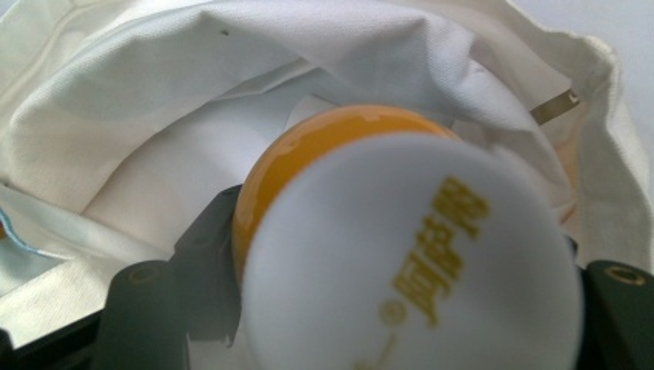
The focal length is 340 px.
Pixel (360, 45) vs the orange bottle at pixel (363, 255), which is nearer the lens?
the orange bottle at pixel (363, 255)

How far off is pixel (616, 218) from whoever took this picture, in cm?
approx. 11 cm

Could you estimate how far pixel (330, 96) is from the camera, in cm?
approx. 22 cm

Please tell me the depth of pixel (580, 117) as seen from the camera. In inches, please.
approx. 5 in

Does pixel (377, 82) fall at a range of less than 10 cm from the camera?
no

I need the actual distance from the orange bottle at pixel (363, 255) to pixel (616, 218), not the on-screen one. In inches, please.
approx. 4 in

